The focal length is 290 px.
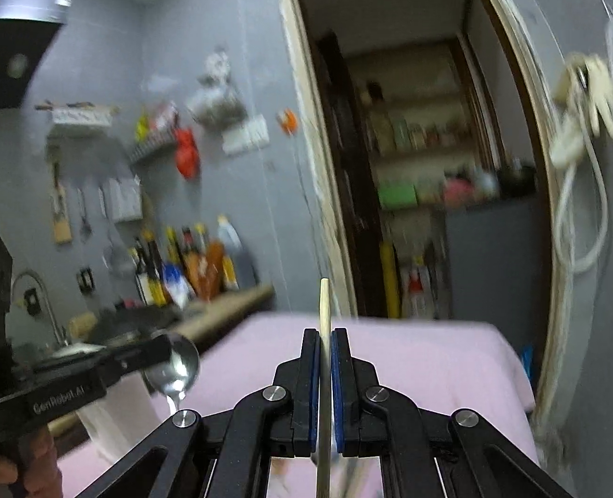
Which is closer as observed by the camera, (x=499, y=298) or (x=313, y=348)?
(x=313, y=348)

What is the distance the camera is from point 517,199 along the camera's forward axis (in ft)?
3.085

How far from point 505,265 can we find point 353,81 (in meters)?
1.728

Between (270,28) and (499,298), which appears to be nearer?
(270,28)

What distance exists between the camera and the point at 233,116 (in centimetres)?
86.5

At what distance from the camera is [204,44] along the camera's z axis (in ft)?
2.935

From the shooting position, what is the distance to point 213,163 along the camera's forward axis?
96.9cm

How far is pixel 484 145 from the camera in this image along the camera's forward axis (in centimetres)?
157.4

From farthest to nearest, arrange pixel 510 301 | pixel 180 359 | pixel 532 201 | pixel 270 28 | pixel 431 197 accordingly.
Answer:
pixel 431 197 > pixel 510 301 > pixel 532 201 > pixel 270 28 > pixel 180 359

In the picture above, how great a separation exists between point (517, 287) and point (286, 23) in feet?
4.443

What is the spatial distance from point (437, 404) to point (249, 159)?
0.868 metres

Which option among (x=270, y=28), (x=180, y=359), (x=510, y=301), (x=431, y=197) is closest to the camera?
(x=180, y=359)

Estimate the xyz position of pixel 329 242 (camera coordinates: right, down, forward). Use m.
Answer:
(0.069, -0.021, 0.874)

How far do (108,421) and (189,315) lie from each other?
0.626 meters

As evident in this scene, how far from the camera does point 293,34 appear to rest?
77.6 centimetres

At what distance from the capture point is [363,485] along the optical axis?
0.179 metres

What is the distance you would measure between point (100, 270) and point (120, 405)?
35.87 inches

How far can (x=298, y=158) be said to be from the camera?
0.853m

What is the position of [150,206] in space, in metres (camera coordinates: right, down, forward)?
(-0.669, -0.185, 1.104)

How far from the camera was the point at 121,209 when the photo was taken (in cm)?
92.1

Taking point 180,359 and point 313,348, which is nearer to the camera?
point 313,348

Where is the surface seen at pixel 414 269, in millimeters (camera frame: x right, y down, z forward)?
(685, 127, 1757)

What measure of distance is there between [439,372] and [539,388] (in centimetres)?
83.1
